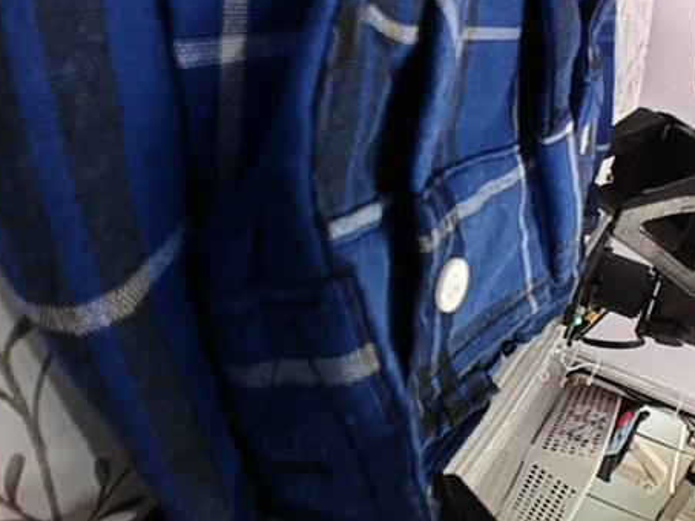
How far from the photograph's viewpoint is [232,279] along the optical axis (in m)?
0.067

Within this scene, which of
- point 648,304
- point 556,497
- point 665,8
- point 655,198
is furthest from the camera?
point 556,497

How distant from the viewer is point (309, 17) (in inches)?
2.35

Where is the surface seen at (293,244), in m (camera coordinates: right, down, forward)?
(-0.007, -0.002, 0.066)

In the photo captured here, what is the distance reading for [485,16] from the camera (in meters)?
0.101

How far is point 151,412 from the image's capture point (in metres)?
0.060

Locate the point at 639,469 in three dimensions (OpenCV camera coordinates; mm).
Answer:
(792, 571, 1197)

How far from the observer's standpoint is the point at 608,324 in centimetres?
67.6

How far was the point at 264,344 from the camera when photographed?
70 millimetres

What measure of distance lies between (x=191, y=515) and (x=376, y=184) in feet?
0.195

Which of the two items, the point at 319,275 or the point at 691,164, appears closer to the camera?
the point at 319,275

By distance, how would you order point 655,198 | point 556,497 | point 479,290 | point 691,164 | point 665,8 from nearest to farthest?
point 479,290, point 655,198, point 691,164, point 665,8, point 556,497

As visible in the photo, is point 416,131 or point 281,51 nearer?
point 281,51

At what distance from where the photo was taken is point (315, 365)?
7.1 cm

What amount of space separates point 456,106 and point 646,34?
22.05 inches

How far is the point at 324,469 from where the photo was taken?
77mm

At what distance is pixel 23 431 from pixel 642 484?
1.546m

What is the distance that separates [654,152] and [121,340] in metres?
0.294

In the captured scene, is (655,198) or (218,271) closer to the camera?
(218,271)

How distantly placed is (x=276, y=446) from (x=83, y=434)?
30 millimetres

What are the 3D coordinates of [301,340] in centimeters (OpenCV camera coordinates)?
(-0.6, 1.1, 7.0)

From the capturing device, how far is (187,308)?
0.065 m
